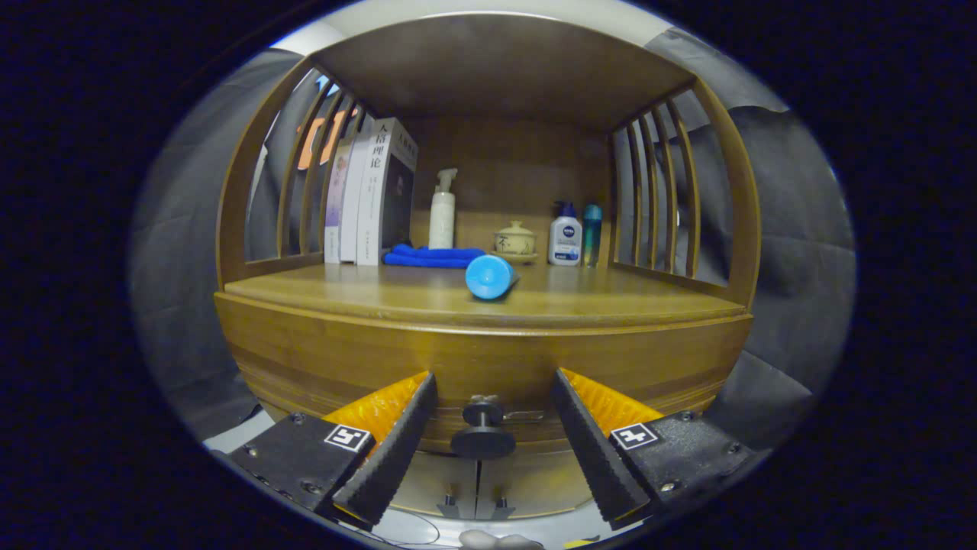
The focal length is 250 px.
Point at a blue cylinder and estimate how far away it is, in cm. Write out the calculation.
Location: (489, 276)
Endpoints: (469, 264), (508, 292)
Apparent size = sqrt((508 - 469)**2 + (292 - 264)**2) = 48 px
Real size ~ 3.4 cm
Distance from the camera = focal length * real size / apparent size = 250 * 3.4 / 48 = 17.7 cm
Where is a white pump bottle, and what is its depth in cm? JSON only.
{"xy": [442, 210], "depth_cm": 41.7}
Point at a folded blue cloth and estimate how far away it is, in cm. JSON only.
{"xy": [432, 256], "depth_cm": 34.0}
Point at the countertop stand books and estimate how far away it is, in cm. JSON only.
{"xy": [374, 198], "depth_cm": 30.1}
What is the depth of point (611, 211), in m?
0.471
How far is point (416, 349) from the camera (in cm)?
13.1
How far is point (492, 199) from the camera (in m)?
0.465
